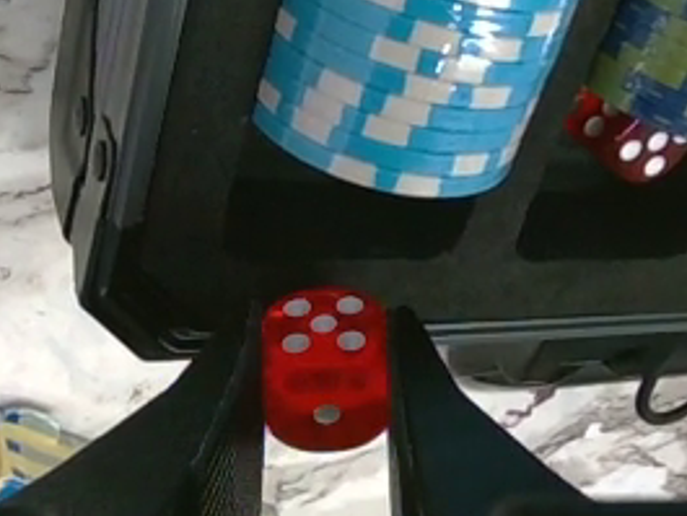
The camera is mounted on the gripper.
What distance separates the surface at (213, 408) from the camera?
About 10.3cm.

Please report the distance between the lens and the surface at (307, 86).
About 12.7cm.

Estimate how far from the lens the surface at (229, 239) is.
About 15.2cm.

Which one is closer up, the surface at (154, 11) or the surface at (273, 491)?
The surface at (273, 491).

